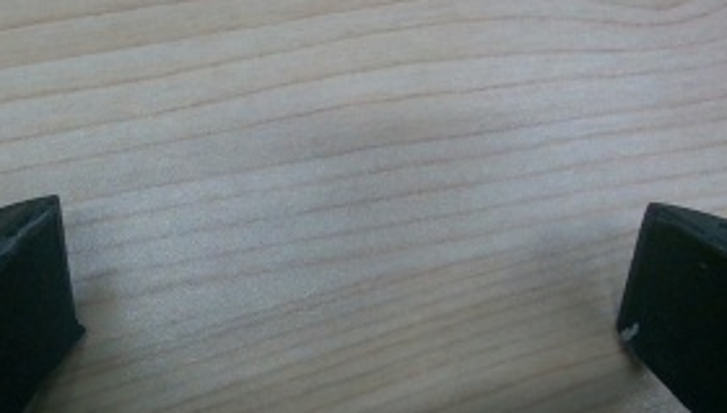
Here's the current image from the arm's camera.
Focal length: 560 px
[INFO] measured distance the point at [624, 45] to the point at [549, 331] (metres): 0.086
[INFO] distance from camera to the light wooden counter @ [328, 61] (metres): 0.148
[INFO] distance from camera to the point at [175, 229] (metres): 0.124
